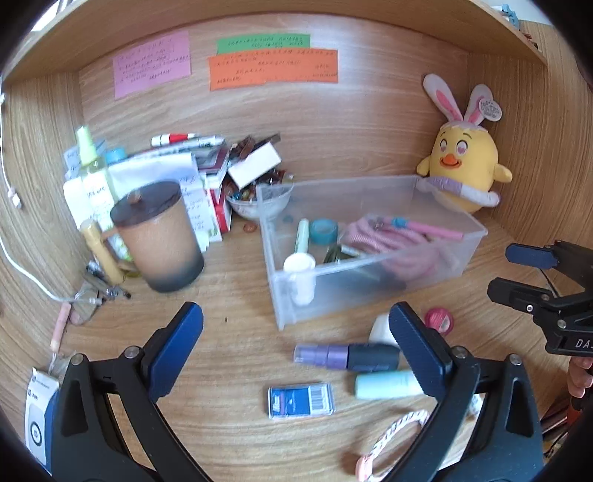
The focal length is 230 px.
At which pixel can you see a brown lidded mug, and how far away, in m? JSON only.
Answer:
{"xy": [159, 237], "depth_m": 0.201}

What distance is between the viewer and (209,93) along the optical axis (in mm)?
289

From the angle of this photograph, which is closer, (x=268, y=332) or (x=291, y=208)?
(x=268, y=332)

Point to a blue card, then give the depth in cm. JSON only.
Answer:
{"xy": [301, 400], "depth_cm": 14.7}

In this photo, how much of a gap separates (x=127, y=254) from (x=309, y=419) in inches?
11.03

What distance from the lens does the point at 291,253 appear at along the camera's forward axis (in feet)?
0.979

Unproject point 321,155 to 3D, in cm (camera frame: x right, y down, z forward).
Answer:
(4.4, -15.2, 38.9)

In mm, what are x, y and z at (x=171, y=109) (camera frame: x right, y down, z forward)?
(-205, -214, 287)

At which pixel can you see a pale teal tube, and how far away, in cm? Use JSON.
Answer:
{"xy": [386, 384], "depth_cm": 14.7}

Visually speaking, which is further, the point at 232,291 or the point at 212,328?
the point at 232,291

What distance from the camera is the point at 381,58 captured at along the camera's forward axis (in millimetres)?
285

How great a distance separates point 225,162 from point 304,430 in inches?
13.16

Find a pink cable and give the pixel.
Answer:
[386, 237]

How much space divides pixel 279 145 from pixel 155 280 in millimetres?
285

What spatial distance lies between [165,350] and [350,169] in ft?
1.372

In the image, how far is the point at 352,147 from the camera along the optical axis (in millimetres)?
388

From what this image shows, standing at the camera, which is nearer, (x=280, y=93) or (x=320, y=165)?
(x=280, y=93)

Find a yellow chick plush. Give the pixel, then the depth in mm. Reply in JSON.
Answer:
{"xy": [467, 163], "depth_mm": 291}

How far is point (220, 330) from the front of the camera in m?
0.210

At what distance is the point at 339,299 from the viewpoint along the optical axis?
207mm

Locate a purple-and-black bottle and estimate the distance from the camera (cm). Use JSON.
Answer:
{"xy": [345, 356], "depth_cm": 16.3}

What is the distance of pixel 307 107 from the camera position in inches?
13.16

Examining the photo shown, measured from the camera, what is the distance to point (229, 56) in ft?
0.841
